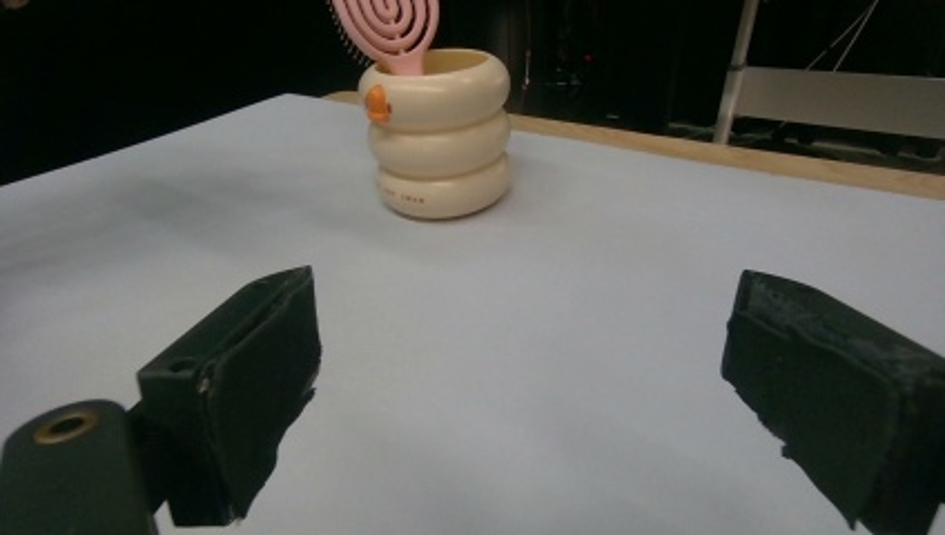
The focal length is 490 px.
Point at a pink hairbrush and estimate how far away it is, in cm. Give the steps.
Pixel: (388, 27)
Edge pixels: (348, 37), (433, 37)
Size in pixels = 433 − 348 = 85 px
Actual size ≈ 5.5 cm
Depth = focal length × actual size / size in pixels = 490 × 5.5 / 85 = 31.7 cm
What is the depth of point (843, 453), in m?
0.07
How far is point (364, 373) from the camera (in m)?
0.23
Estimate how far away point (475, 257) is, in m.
0.30
